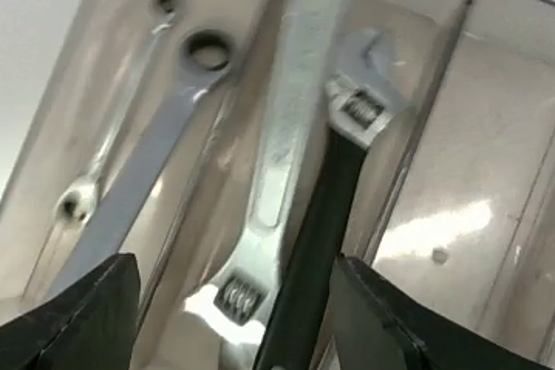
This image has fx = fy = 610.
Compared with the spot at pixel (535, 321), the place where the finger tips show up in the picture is higher.
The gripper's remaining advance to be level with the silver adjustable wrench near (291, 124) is 12 cm.
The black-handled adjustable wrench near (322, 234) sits 29 cm from the camera.
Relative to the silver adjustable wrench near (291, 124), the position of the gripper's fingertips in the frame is lower.
